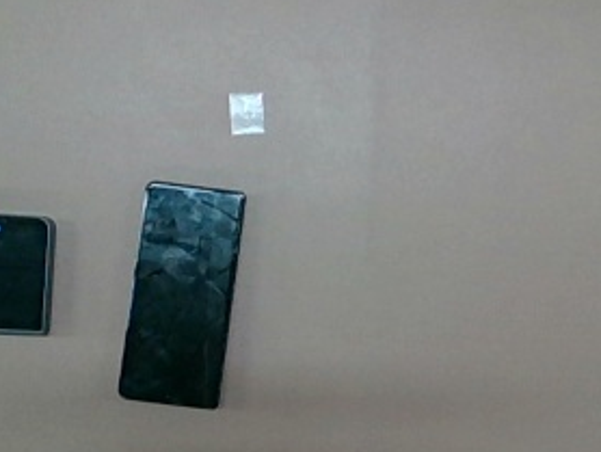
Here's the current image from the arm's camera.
Would you be wrong to say the long thin black phone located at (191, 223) is in neither the centre nor the right of the picture?
no
If the long thin black phone were pushed a little toward the left edge of the frame, would it get farther from the centre?
yes
